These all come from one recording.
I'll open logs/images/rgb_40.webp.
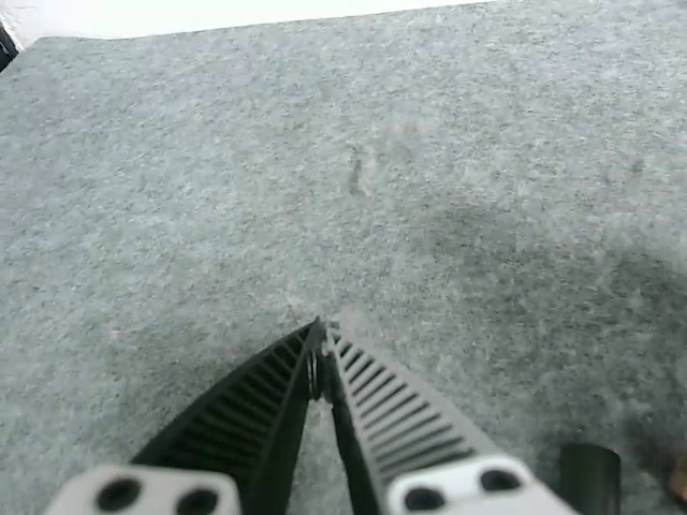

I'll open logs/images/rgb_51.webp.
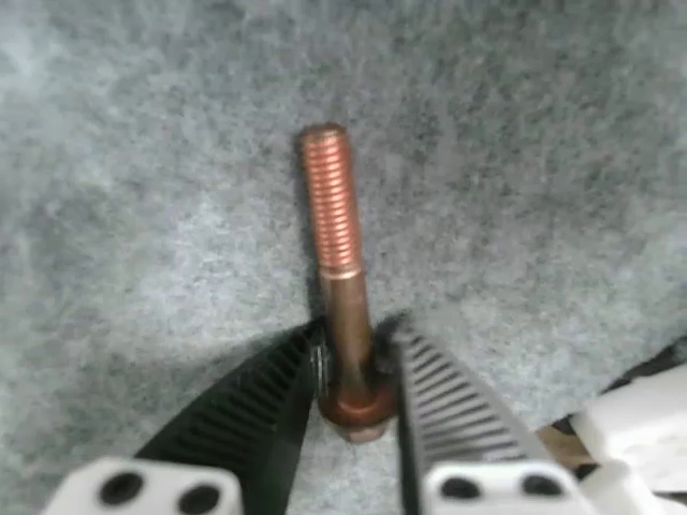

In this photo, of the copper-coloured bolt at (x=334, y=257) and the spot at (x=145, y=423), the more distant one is the spot at (x=145, y=423).
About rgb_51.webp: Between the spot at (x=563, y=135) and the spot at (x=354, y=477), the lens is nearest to the spot at (x=563, y=135).
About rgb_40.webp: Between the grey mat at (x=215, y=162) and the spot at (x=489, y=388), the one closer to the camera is the spot at (x=489, y=388).
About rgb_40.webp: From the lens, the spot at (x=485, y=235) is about 0.241 m away.
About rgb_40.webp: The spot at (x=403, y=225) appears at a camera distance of 0.256 m.
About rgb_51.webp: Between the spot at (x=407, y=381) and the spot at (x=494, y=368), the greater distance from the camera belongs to the spot at (x=494, y=368).
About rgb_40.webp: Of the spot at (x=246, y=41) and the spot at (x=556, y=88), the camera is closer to the spot at (x=556, y=88).
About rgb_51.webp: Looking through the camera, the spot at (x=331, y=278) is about 0.100 m away.
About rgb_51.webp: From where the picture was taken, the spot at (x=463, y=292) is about 0.114 m away.
